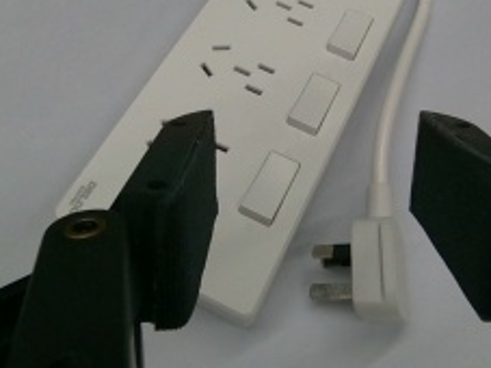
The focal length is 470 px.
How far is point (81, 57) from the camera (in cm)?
23.9
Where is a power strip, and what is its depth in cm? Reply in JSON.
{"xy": [269, 63], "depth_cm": 21.5}
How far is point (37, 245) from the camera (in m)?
0.195
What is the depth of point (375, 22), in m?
0.230
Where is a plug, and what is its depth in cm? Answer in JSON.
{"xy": [373, 252], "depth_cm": 17.0}
